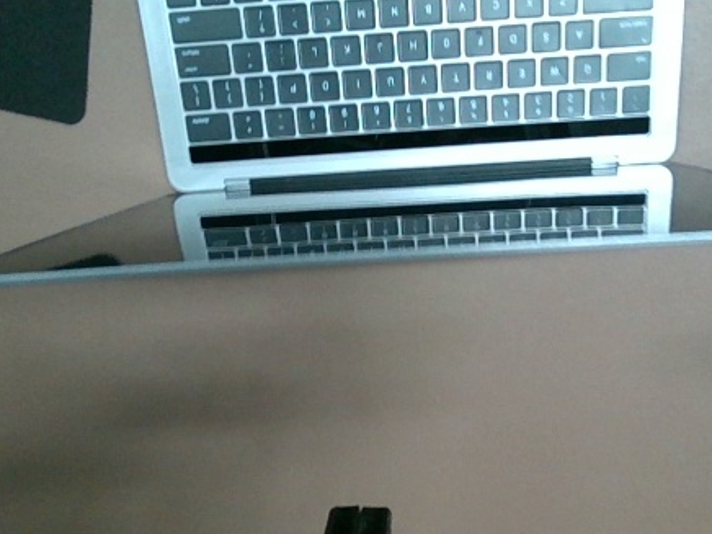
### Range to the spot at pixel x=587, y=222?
The depth is 0.298 m.

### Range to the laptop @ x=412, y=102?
The depth is 0.369 m.

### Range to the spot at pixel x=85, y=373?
The depth is 0.433 m.

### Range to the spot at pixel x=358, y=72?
The depth is 0.368 m.

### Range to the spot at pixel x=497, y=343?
The depth is 0.407 m.

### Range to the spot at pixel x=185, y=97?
The depth is 0.379 m.

